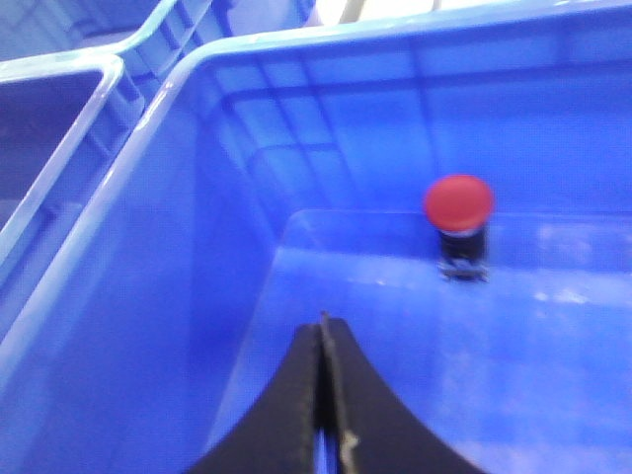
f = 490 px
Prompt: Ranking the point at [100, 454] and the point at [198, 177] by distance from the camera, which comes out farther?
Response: the point at [198, 177]

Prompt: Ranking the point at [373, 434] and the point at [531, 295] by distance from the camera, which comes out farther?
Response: the point at [531, 295]

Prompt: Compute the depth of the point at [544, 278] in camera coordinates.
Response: 319 mm

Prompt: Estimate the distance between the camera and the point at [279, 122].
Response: 333 mm

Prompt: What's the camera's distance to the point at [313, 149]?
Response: 347 mm

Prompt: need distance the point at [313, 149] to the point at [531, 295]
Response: 175 mm

